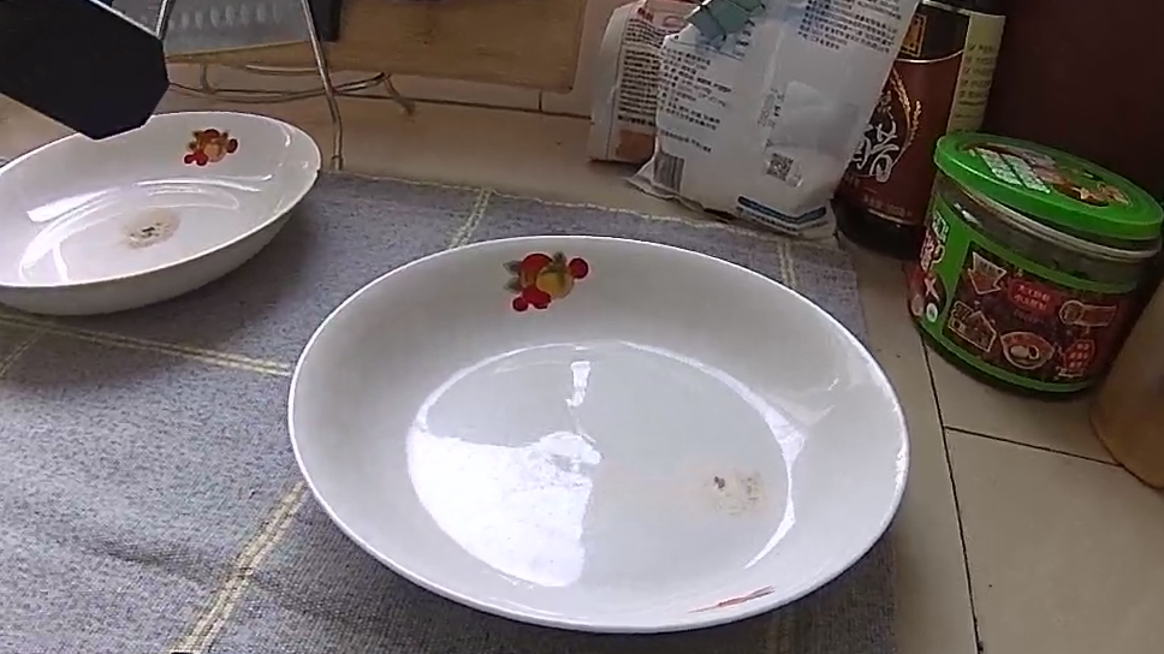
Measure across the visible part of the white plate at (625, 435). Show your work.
True size ≈ 16.9 cm
Edges: (291, 435), (906, 435)
Size in pixels = 906 − 291 = 615 px
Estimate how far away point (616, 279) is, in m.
0.319
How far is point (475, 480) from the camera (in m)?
0.264
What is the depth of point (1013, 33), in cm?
32.1
